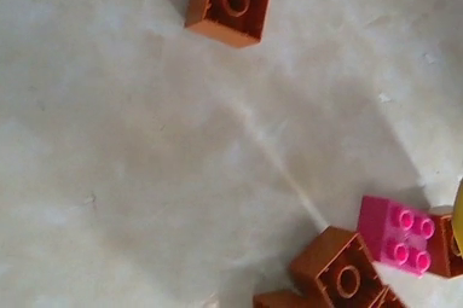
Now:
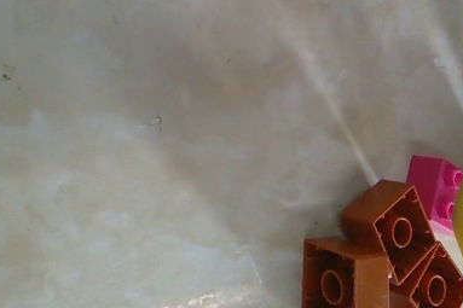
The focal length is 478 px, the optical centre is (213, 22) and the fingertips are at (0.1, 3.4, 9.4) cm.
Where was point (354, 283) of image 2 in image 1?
out of view
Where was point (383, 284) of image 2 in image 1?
out of view
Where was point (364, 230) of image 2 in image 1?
[310, 283]
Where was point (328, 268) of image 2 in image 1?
out of view
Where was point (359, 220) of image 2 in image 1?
[305, 273]
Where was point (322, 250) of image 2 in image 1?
[270, 307]
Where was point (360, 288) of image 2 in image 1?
out of view
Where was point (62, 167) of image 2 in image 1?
out of view
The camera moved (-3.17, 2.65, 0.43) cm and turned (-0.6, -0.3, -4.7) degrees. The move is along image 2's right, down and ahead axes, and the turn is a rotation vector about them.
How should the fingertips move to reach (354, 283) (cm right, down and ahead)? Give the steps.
In image 1: out of view, so can't triangulate
Depth ≈ 18.6 cm
Right of the camera ≈ 5.6 cm
Down from the camera ≈ 10.3 cm
Offset = (right, down, depth) - fingertips = (5.6, 10.3, 18.6) - (0.1, 3.4, 9.4) = (5.5, 6.9, 9.2) cm
Would closing now pinch that exact spot? no
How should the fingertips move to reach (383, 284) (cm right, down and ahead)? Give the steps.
In image 1: out of view, so can't triangulate
Depth ≈ 19.1 cm
Right of the camera ≈ 6.9 cm
Down from the camera ≈ 10.6 cm
Offset = (right, down, depth) - fingertips = (6.9, 10.6, 19.1) - (0.1, 3.4, 9.4) = (6.8, 7.2, 9.7) cm
Would closing now pinch that exact spot? no
